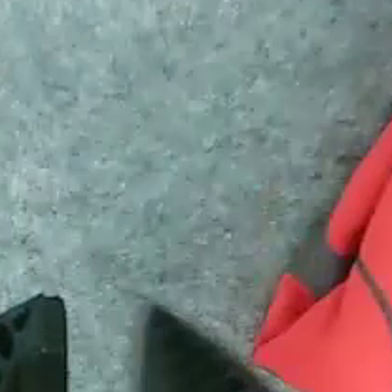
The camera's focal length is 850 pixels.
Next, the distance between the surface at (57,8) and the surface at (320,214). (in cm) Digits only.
8.5
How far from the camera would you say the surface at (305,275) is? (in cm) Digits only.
22.0
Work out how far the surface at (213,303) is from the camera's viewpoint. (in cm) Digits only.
22.9
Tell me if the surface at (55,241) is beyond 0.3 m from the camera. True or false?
False.
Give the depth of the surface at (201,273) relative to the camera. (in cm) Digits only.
22.6
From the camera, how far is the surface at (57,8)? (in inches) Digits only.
7.8
